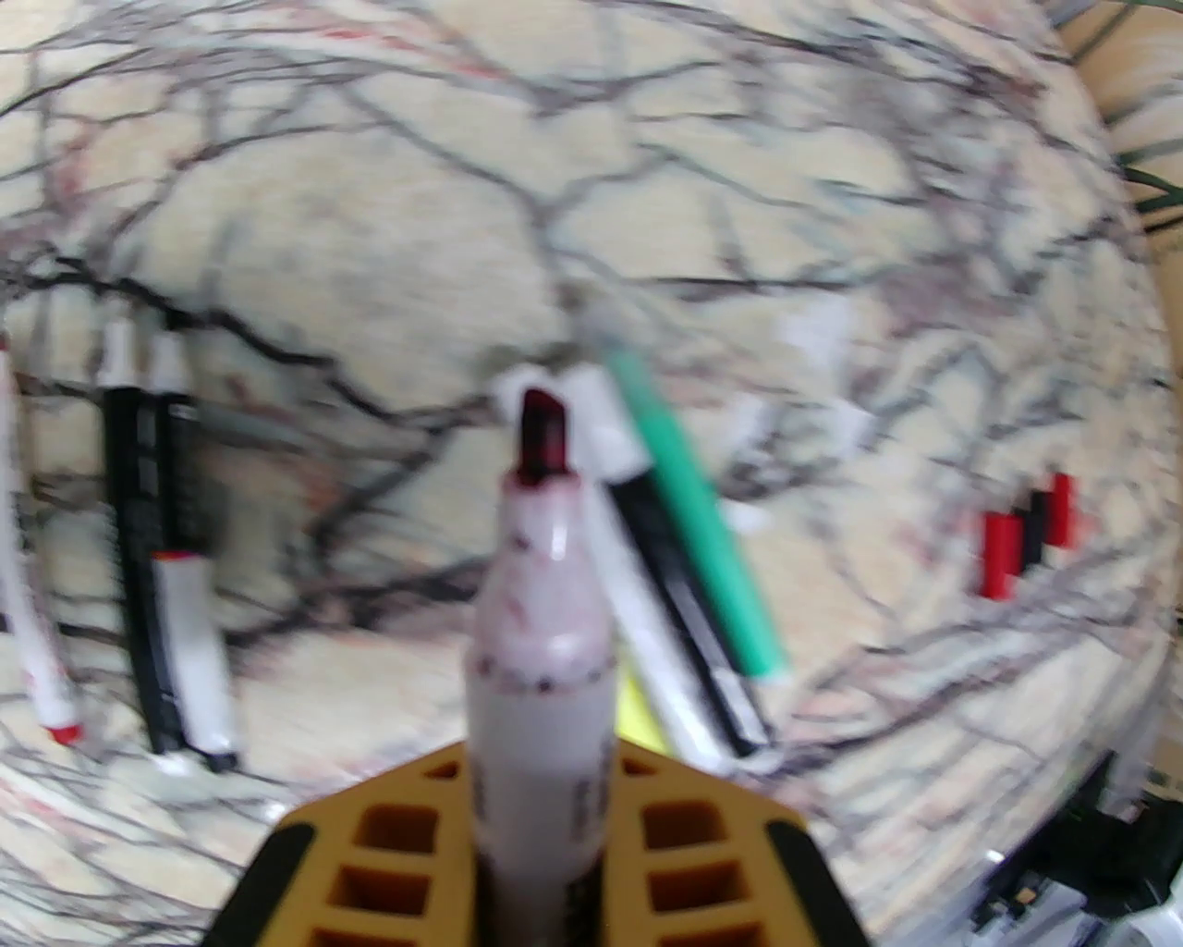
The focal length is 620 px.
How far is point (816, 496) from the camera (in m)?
0.20
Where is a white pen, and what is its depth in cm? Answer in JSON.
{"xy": [51, 688], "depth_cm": 12.6}
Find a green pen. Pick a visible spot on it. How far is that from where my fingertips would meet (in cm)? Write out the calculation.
Where the fingertips would meet: pixel (507, 739), depth ≈ 9.2 cm
Green pen: pixel (688, 495), depth ≈ 17.2 cm
Ahead = object depth − fingertip depth = 17.2 − 9.2 = 8.0 cm
Right of the fingertips ≈ 4.7 cm
Down from the fingertips ≈ -3.4 cm
Straight-line distance = √(ahead² + right² + down²) = √(8.0² + 4.7² + (-3.4)²) = 9.9 cm
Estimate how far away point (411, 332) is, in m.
0.17
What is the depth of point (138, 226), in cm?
15.1
